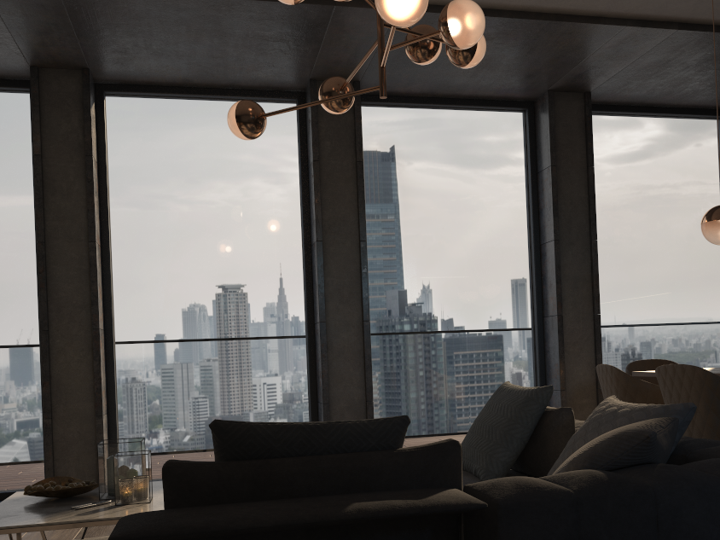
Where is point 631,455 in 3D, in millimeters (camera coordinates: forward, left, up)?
(1995, -744, -504)

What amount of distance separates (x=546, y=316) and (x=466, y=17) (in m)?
3.57

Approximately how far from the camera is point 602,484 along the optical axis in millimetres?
1820

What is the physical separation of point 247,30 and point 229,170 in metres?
1.23

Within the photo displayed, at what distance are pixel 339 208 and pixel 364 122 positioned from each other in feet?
2.74

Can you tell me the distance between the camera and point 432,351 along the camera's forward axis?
6.02 metres

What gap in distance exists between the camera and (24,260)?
5506 mm

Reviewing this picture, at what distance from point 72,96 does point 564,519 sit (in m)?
4.80

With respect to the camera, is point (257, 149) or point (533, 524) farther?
point (257, 149)

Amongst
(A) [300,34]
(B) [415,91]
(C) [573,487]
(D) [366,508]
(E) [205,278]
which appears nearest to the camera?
(D) [366,508]

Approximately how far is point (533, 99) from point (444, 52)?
1324mm

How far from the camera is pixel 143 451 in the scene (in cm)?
346

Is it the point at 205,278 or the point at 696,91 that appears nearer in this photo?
the point at 205,278

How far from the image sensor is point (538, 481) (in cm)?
185

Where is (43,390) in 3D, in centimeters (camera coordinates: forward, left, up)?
(514, 215, -82)

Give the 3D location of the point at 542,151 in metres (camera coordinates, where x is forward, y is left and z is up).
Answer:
(6.24, -1.49, 0.96)

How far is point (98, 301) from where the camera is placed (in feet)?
17.3

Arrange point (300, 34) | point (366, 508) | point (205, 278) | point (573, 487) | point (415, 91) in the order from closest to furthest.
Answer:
point (366, 508) < point (573, 487) < point (300, 34) < point (205, 278) < point (415, 91)

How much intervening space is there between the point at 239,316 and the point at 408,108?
2152 mm

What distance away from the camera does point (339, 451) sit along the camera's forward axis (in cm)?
196

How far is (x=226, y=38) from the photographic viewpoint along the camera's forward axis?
16.6 ft

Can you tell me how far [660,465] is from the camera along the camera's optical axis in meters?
1.96

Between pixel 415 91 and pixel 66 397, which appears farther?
pixel 415 91
